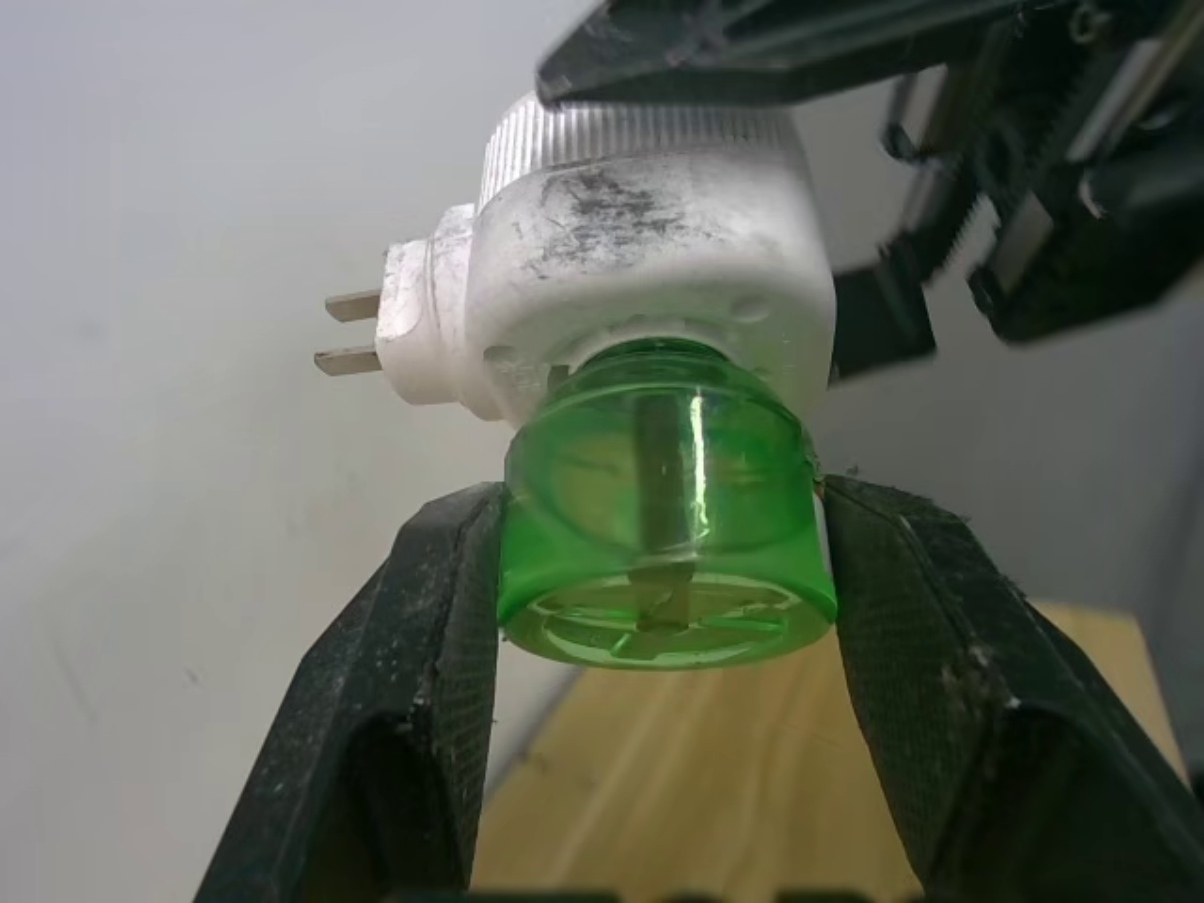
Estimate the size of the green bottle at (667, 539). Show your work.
Real size ≈ 4.3 cm
Edges: (667, 339), (667, 668)
Size in the image = 668 − 339 = 329 px
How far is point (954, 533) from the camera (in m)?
0.076
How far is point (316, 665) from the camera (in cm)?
6.6
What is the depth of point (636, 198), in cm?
9.2
